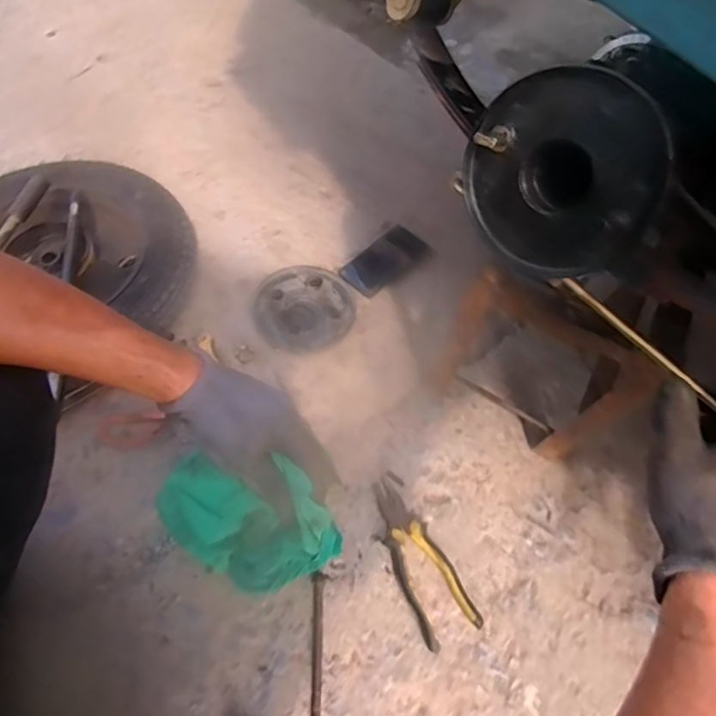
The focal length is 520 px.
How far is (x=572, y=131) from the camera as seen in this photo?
14.15 inches

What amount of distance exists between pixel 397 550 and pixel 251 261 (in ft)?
1.719

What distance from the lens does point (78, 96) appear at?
106.2 cm

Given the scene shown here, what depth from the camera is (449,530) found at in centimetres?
72.3

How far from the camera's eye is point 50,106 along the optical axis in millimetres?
1040

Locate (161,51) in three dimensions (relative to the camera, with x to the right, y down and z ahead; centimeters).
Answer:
(-48.9, -76.7, 118.8)

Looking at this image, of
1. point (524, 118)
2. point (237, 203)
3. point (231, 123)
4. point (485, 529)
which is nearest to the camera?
point (524, 118)

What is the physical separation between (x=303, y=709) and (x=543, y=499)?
398 mm

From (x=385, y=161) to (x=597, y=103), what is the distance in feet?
2.509

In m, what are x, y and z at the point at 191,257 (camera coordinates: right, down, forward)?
(-0.263, -0.158, 0.782)

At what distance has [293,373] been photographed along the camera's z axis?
0.806 metres

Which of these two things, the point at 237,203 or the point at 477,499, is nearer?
the point at 477,499

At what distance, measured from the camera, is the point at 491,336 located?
2.894ft

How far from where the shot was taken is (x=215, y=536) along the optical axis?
45.2 cm

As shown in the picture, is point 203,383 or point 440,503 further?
point 440,503

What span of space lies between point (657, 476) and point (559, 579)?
0.422m

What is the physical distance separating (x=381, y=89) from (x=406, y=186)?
1.063ft

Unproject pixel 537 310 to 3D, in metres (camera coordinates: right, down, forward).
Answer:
(0.190, -0.055, 0.585)

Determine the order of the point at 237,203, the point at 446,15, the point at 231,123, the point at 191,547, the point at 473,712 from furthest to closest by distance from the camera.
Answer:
the point at 231,123, the point at 237,203, the point at 473,712, the point at 446,15, the point at 191,547

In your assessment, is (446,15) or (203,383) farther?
(446,15)

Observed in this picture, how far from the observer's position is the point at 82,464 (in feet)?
2.327

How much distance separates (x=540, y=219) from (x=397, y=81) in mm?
972

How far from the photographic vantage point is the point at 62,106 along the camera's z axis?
3.409 feet
